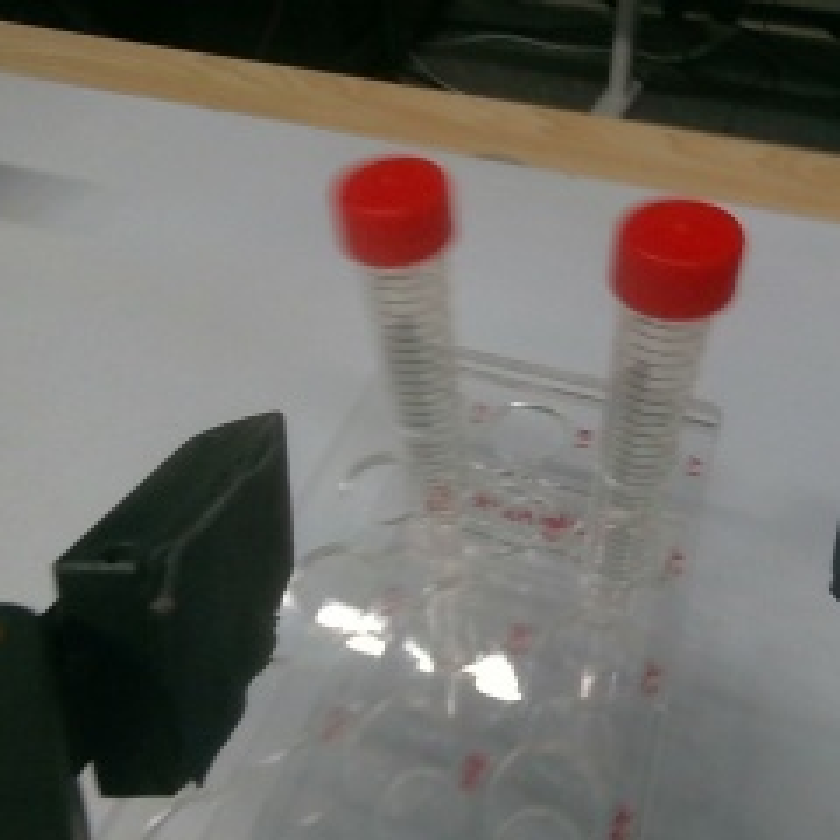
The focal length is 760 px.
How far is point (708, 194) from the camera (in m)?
0.386
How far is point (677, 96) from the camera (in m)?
1.672
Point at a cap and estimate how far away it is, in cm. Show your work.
Position in the image: (684, 239)
Opposite edges: (616, 249), (737, 269)
Apparent span = sqrt((737 - 616)**2 + (269 - 249)**2) = 123 px
Physical span ~ 1.9 cm
Depth = focal length * physical span / apparent span = 760 * 1.9 / 123 = 11.7 cm
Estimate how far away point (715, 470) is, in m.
0.246
